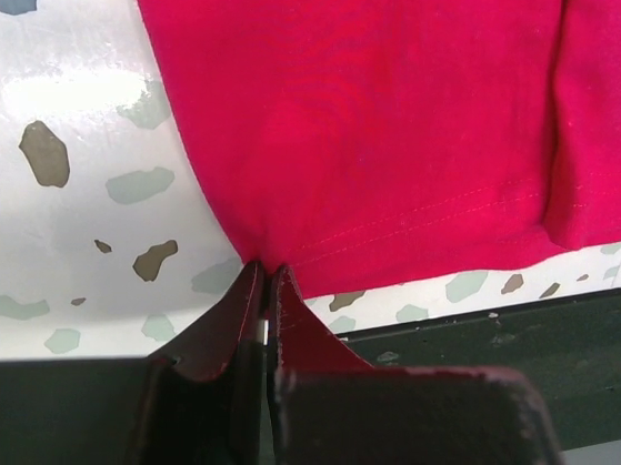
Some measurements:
Query: What is the lateral distance, with direction, from the gripper tips to the red cloth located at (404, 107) in meters? Round it.
Result: 0.04 m right
Query: How much approach distance remains between the fingertips and the red cloth in meters? Round it.
Result: Around 0.03 m
